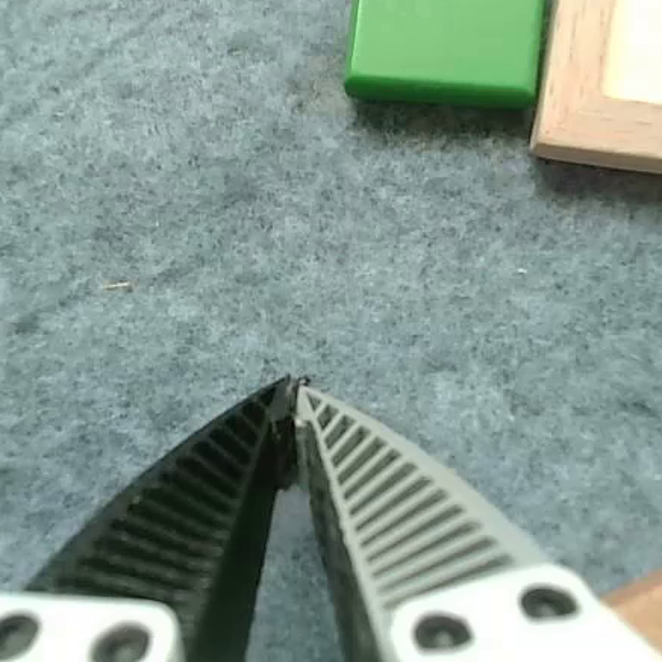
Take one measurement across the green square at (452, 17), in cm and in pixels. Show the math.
Actual size ≈ 3.5 cm
Endpoints: (352, 11), (544, 23)
Size in pixels = √((544 − 352)² + (23 − 11)²) = 192 px
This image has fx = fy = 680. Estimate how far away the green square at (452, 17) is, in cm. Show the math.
Depth = focal length × actual size ÷ size in pixels = 680 × 3.5 ÷ 192 = 12.4 cm
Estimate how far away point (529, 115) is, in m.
0.132
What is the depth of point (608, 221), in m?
0.129
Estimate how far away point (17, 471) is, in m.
0.137
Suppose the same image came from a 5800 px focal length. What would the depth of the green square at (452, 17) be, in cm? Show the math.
Depth = focal length × actual size ÷ size in pixels = 5800 × 3.5 ÷ 192 = 105.7 cm
